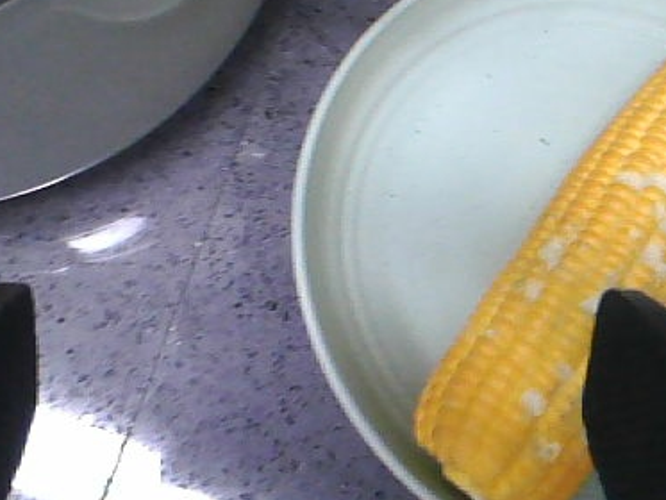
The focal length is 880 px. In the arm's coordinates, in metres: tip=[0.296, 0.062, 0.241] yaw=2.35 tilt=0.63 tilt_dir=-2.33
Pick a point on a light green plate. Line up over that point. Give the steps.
Light green plate: pixel (450, 124)
Going straight down, the gripper lands at: (326, 355)
Gap right in the image ≈ 0.041 m
Gap up in the image ≈ 0.077 m
Image right, in the arm's axes = (cos(yaw), sin(yaw)) = (cos(2.35), sin(2.35)) = (-0.703, 0.711)
Image up, in the arm's axes = (-sin(yaw), cos(yaw)) = (-0.711, -0.703)
Move = gap right × image right + gap up × image up = 0.041 × (-0.703, 0.711) + 0.077 × (-0.711, -0.703) = (-0.084, -0.025) m
Goal = tip + move = (0.296, 0.062) + (-0.084, -0.025) = (0.212, 0.037) m
Length of the move = √((-0.084)² + (-0.025)²) = 0.088 m
Lined up before the move (within 0.02 m)? 0.088 ≥ 0.02, so no
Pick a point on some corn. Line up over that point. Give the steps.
Corn: pixel (640, 216)
Going straight down, the gripper lands at: (326, 355)
Gap right in the image ≈ 0.087 m
Gap up in the image ≈ 0.039 m
Image right, in the arm's axes = (cos(yaw), sin(yaw)) = (cos(2.35), sin(2.35)) = (-0.703, 0.711)
Image up, in the arm's axes = (-sin(yaw), cos(yaw)) = (-0.711, -0.703)
Move = gap right × image right + gap up × image up = 0.087 × (-0.703, 0.711) + 0.039 × (-0.711, -0.703) = (-0.089, 0.034) m
Goal = tip + move = (0.296, 0.062) + (-0.089, 0.034) = (0.207, 0.096) m
Length of the move = √((-0.089)² + 0.034²) = 0.095 m
Lined up before the move (within 0.02 m)? 0.095 ≥ 0.02, so no
